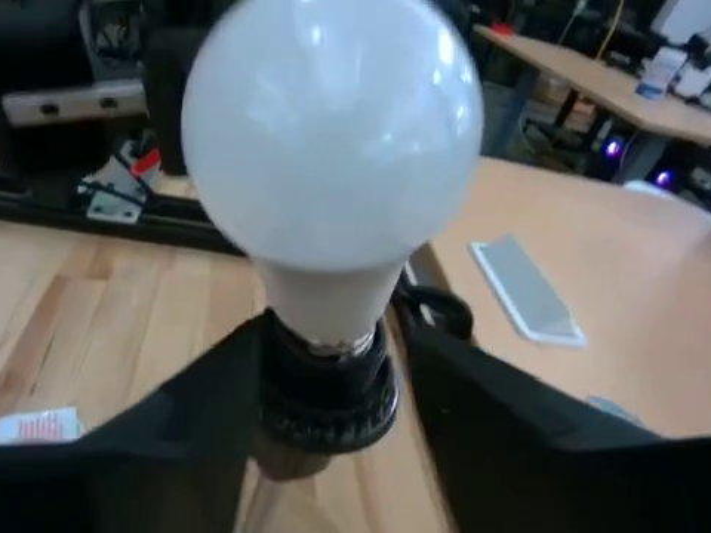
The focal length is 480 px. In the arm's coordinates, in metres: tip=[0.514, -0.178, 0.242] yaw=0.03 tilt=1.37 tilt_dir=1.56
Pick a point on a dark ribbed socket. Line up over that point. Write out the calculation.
Dark ribbed socket: at (325, 388)
Spot straight below the gripper: (349, 343)
Offset right in the image: about -0.001 m
Offset up in the image: about 0.003 m
Image right, in the arm's axes = (cos(yaw), sin(yaw)) = (cos(0.03), sin(0.03)) = (1.000, 0.030)
Image up, in the arm's axes = (-sin(yaw), cos(yaw)) = (-0.030, 1.000)
Move = offset right * image right + offset up * image up = -0.001 * (1.000, 0.030) + 0.003 * (-0.030, 1.000) = (-0.001, 0.003) m
Target = tip + move = (0.514, -0.178) + (-0.001, 0.003) = (0.513, -0.175) m
Length of the move = sqrt((-0.001)^2 + 0.003^2) = 0.003 m
Lined up already (within 0.02 m)? 0.003 < 0.02, so yes
